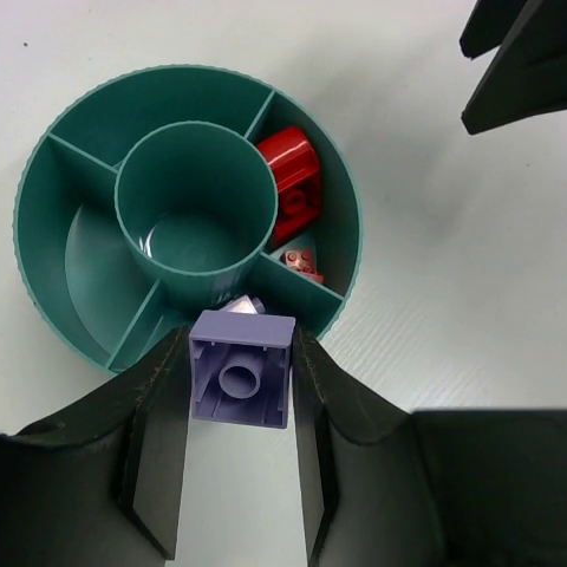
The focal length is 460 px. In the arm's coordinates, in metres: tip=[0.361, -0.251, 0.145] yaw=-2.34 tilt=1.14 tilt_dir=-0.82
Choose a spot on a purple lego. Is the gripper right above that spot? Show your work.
Purple lego: pixel (239, 349)
Going straight down, the gripper lands at: (242, 341)
Offset right in the image ≈ -0.001 m
Offset up in the image ≈ -0.003 m
Image right, in the arm's axes = (cos(yaw), sin(yaw)) = (cos(-2.34), sin(-2.34)) = (-0.696, -0.718)
Image up, in the arm's axes = (-sin(yaw), cos(yaw)) = (0.718, -0.696)
Move = offset right · image right + offset up · image up = -0.001 · (-0.696, -0.718) + (-0.003) · (0.718, -0.696) = (-0.001, 0.003) m
Target = tip + move = (0.361, -0.251) + (-0.001, 0.003) = (0.360, -0.248) m
Distance to move = √((-0.001)² + 0.003²) = 0.003 m
Lined up (within 0.02 m)? 0.003 < 0.02, so yes
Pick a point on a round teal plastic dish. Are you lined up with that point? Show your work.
Round teal plastic dish: pixel (147, 203)
Going straight down, the gripper lands at: (242, 341)
Offset right in the image ≈ -0.043 m
Offset up in the image ≈ 0.076 m
Image right, in the arm's axes = (cos(yaw), sin(yaw)) = (cos(-2.34), sin(-2.34)) = (-0.696, -0.718)
Image up, in the arm's axes = (-sin(yaw), cos(yaw)) = (0.718, -0.696)
Move = offset right · image right + offset up · image up = -0.043 · (-0.696, -0.718) + 0.076 · (0.718, -0.696) = (0.084, -0.022) m
Target = tip + move = (0.361, -0.251) + (0.084, -0.022) = (0.445, -0.273) m
Distance to move = √(0.084² + (-0.022)²) = 0.087 m
Lined up (within 0.02 m)? 0.087 ≥ 0.02, so no
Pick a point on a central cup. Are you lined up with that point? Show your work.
Central cup: pixel (196, 189)
Going straight down, the gripper lands at: (242, 341)
Offset right in the image ≈ -0.019 m
Offset up in the image ≈ 0.089 m
Image right, in the arm's axes = (cos(yaw), sin(yaw)) = (cos(-2.34), sin(-2.34)) = (-0.696, -0.718)
Image up, in the arm's axes = (-sin(yaw), cos(yaw)) = (0.718, -0.696)
Move = offset right · image right + offset up · image up = -0.019 · (-0.696, -0.718) + 0.089 · (0.718, -0.696) = (0.077, -0.048) m
Target = tip + move = (0.361, -0.251) + (0.077, -0.048) = (0.438, -0.299) m
Distance to move = √(0.077² + (-0.048)²) = 0.091 m
Lined up (within 0.02 m)? 0.091 ≥ 0.02, so no
